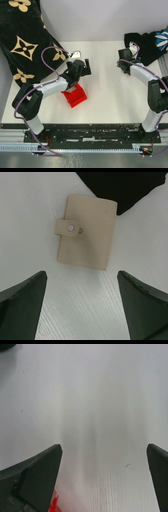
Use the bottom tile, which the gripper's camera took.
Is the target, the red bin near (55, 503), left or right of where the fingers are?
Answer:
Hmm, left.
